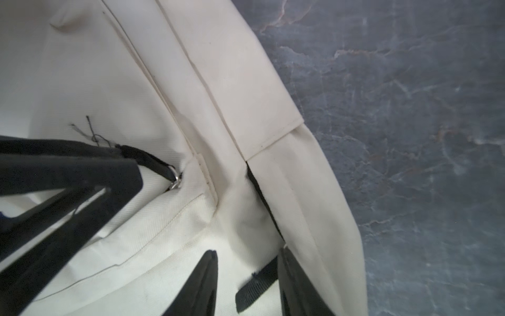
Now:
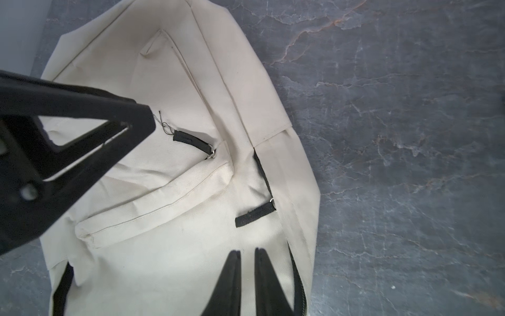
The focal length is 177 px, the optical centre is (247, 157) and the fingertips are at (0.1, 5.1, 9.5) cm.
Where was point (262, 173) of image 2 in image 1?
[264, 203]
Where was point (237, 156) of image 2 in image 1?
[221, 177]
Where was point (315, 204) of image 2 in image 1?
[357, 258]
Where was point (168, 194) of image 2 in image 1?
[112, 251]
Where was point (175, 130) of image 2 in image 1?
[117, 145]
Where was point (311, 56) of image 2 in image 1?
[323, 12]
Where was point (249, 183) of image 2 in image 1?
[243, 217]
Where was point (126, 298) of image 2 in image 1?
out of view
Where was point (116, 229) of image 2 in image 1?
[42, 304]
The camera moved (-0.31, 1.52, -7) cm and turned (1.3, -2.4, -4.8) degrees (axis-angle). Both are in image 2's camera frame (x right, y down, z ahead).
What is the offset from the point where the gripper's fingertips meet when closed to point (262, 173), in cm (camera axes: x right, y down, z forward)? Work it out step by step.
In image 1: (264, 203)
Lens distortion: small
Corrected for the turn = (264, 203) rotated by (-1.3, 2.4, 4.8) degrees = (268, 209)
Shift in y = 209 - 173 = 36 px
Pixels from centre = 209 - 157 = 52 px
Depth = (focal length · move down - pixels from centre · move ahead) / shift = (177 · 1.52 - 52 · (-7)) / 36 = (269.04 - (-364)) / 36 = 633.04 / 36 = 17.6 cm
Right of the camera = (x - centre x) · depth / focal length = (262 - 247) · 17.6 / 177 = 1.5 cm
Down from the camera = (y - centre y) · depth / focal length = (173 - 157) · 17.6 / 177 = 1.6 cm
From the fingertips = (right, down, depth) - fingertips = (1.5, 1.6, 17.6) - (0.1, 5.1, 9.5) = (1.4, -3.5, 8.1) cm
Between the fingers? no
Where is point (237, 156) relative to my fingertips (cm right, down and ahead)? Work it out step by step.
In image 1: (221, 177)
Lens distortion: small
Corrected for the turn = (221, 177) rotated by (-1.3, 2.4, 4.8) degrees = (227, 179)
Shift in y = 179 - 156 = 23 px
Pixels from centre = 179 - 157 = 22 px
Depth = (focal length · move down - pixels from centre · move ahead) / shift = (177 · 1.52 - 22 · (-7)) / 23 = (269.04 - (-154)) / 23 = 423.04 / 23 = 18.4 cm
Right of the camera = (x - centre x) · depth / focal length = (237 - 247) · 18.4 / 177 = -1.0 cm
Down from the camera = (y - centre y) · depth / focal length = (156 - 157) · 18.4 / 177 = -0.1 cm
From the fingertips = (right, down, depth) - fingertips = (-1.0, -0.1, 18.4) - (0.1, 5.1, 9.5) = (-1.1, -5.2, 8.9) cm
Between the fingers? no
